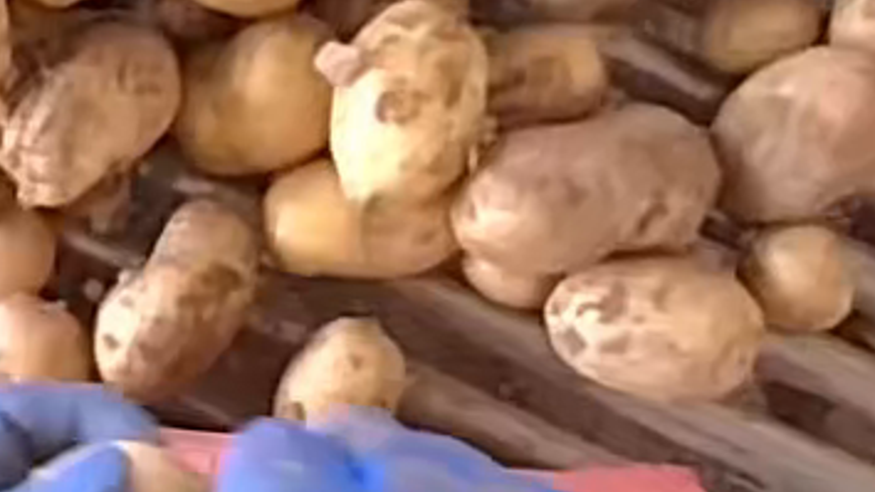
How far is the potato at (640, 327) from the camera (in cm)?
46.9
